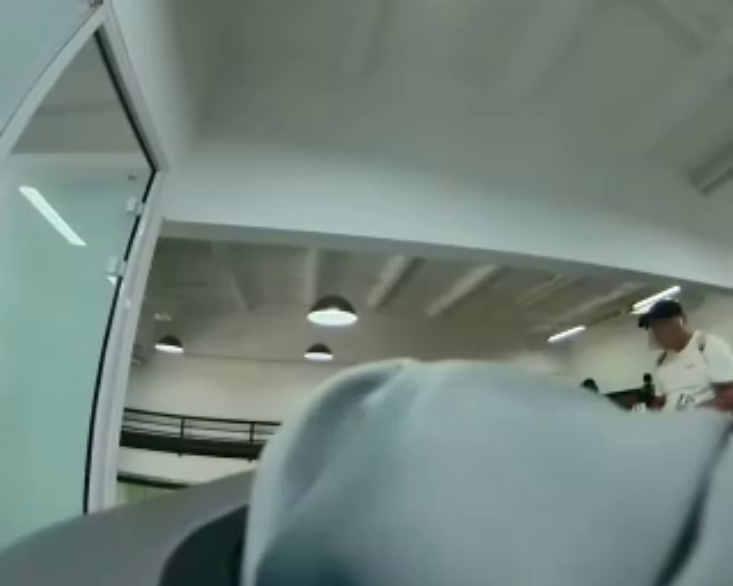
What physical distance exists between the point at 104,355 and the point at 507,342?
26.488 ft

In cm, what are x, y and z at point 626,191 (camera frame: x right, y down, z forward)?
(252.9, -97.8, 281.7)

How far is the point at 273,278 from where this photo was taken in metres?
5.967

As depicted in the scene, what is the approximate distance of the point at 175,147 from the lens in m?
1.690

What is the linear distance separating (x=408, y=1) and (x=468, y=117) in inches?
41.59

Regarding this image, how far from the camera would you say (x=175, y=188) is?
184.9 centimetres

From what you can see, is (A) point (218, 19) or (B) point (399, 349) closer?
(A) point (218, 19)

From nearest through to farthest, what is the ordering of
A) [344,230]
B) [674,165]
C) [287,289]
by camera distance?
[344,230] < [674,165] < [287,289]

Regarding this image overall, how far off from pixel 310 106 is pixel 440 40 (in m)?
1.138

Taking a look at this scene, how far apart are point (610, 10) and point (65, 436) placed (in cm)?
412.3

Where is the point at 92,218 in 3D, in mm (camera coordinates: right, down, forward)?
(-1158, -309, 1214)

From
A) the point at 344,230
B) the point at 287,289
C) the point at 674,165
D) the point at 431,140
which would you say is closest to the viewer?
the point at 344,230

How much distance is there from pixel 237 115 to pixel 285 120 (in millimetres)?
351

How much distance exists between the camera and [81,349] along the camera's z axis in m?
1.219

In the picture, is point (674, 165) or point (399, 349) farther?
point (399, 349)

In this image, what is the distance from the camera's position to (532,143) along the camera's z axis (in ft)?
8.934

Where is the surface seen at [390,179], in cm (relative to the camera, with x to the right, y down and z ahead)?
(16.2, -76.4, 224.4)

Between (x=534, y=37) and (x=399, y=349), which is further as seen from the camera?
(x=399, y=349)

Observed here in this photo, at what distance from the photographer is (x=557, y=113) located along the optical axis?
278.0 centimetres

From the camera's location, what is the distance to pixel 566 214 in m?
2.485

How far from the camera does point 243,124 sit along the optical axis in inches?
86.36

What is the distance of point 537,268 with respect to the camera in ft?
7.774

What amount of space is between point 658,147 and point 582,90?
4.347ft
